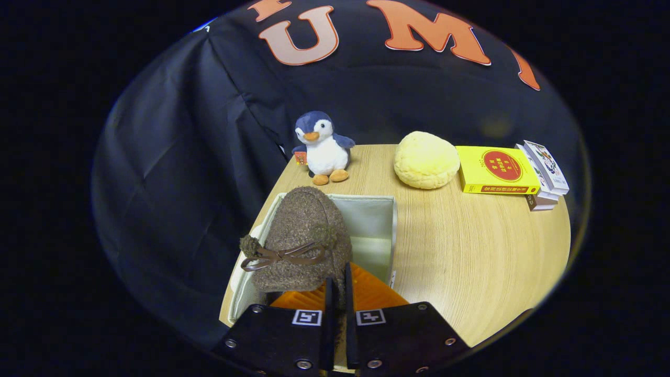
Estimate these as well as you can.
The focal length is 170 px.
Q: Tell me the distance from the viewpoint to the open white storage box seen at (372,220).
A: 275 mm
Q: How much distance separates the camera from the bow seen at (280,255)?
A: 125 mm
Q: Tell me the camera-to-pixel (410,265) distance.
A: 304 mm
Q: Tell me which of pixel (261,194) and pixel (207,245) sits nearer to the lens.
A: pixel (207,245)
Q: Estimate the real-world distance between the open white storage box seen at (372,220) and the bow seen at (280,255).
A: 181 mm
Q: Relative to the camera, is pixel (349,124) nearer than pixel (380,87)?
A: no
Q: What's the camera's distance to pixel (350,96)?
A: 530 mm
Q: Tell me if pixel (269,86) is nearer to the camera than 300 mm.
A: no
